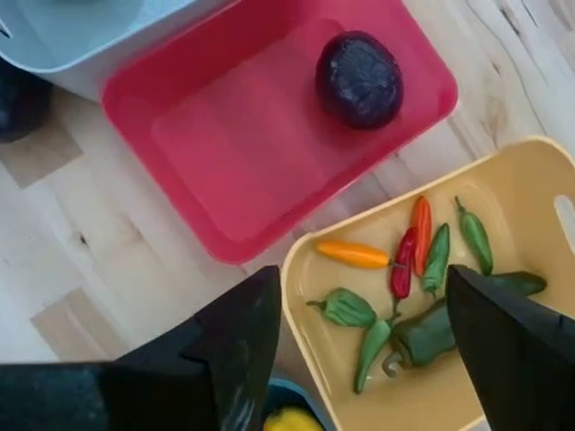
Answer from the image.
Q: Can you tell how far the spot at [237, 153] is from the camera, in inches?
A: ~11.4 inches
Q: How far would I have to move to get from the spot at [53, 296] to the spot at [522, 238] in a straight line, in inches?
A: ~13.5 inches
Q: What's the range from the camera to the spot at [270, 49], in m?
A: ~0.294 meters
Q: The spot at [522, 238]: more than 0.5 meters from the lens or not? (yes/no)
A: no
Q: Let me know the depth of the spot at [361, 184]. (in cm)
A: ~29.8 centimeters
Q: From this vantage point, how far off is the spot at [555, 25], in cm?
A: ~31.5 centimeters
